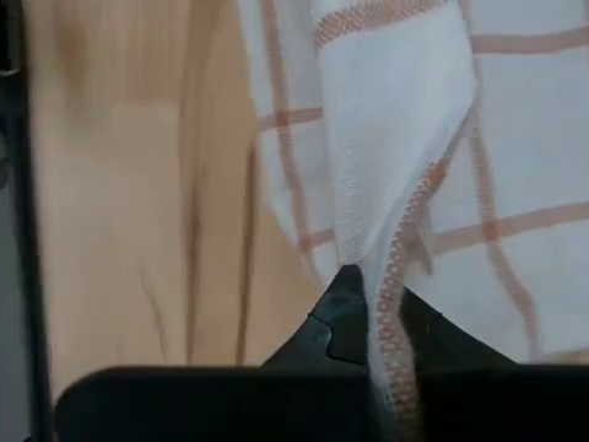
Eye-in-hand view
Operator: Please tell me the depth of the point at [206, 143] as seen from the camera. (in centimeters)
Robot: 21.2 cm
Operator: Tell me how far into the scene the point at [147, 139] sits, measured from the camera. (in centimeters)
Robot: 22.1 cm
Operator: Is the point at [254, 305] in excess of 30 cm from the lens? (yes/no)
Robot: no
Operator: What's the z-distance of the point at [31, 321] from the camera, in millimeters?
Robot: 257 mm
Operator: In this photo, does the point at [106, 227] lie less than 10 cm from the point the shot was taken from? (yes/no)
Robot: no
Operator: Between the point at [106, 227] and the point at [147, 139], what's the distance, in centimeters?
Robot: 5.7 cm
